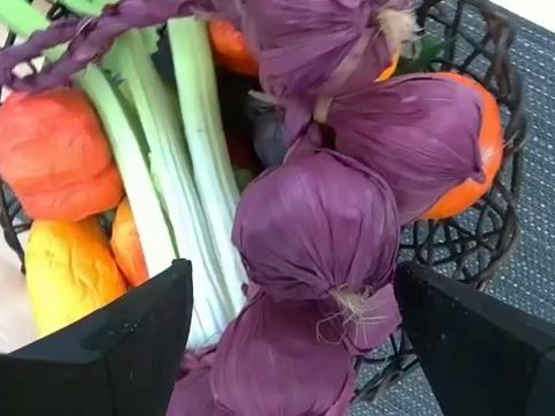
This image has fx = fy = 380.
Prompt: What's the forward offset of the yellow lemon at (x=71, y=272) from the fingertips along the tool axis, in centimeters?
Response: 9.7

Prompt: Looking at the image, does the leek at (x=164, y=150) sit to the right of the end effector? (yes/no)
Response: No.

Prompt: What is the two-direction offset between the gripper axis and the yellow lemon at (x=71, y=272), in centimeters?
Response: left: 12.5 and down: 5.5

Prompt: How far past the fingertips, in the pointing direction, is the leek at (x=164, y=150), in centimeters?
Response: 9.5

